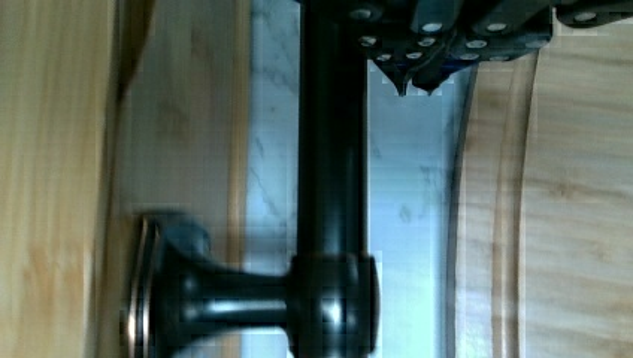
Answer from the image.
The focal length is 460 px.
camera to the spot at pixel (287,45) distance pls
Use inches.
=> Roughly 9.0in.
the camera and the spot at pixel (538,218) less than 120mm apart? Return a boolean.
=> false
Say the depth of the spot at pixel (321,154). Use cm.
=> Looks like 12.9cm.
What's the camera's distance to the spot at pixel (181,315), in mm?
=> Maybe 115mm.
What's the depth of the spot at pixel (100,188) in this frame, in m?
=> I'd estimate 0.098m.
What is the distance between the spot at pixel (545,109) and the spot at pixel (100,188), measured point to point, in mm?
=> It's about 169mm.
